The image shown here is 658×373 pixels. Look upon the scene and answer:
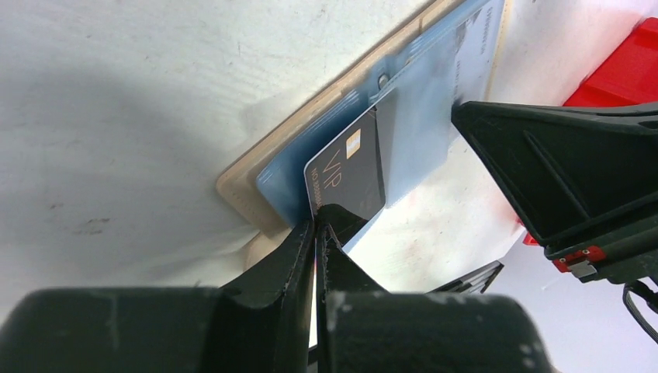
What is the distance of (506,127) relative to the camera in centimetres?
16.7

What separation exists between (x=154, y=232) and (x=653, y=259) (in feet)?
0.636

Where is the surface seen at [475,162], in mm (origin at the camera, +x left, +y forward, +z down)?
(-124, 280, -24)

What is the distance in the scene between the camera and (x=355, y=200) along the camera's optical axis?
0.164 m

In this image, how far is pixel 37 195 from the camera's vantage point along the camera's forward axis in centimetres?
8.5

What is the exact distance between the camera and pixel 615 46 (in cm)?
35.5

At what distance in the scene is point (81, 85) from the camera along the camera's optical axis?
0.078 meters

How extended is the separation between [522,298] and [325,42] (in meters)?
0.864

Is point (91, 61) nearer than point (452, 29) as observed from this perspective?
Yes

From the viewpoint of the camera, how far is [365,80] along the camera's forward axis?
0.133 m

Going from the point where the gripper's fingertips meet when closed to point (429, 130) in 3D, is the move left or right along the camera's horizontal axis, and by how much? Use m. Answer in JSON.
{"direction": "right", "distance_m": 0.061}

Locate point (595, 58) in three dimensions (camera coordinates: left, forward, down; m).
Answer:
(-0.271, 0.335, -0.133)

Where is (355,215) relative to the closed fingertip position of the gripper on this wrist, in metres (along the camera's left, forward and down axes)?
(-0.020, 0.021, -0.004)

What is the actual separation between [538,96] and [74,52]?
1.068ft

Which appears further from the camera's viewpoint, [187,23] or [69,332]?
[187,23]

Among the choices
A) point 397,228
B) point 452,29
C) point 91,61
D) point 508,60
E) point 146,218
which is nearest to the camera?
point 91,61

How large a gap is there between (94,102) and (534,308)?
91.2 centimetres

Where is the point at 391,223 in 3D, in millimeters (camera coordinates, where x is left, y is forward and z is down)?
(-46, 239, 23)

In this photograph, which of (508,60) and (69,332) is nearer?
(69,332)

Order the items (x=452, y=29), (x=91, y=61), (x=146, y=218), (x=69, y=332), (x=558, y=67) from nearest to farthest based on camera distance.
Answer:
(x=69, y=332)
(x=91, y=61)
(x=146, y=218)
(x=452, y=29)
(x=558, y=67)

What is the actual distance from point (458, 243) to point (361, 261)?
21.3 cm

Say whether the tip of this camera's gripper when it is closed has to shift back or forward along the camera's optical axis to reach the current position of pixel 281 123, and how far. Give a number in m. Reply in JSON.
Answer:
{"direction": "back", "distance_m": 0.026}

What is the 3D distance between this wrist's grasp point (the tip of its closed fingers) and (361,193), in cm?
3.1

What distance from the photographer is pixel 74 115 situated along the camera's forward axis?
3.16 inches

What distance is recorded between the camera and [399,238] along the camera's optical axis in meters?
0.266

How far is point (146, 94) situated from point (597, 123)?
0.568 ft

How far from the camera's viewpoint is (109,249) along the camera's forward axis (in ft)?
0.350
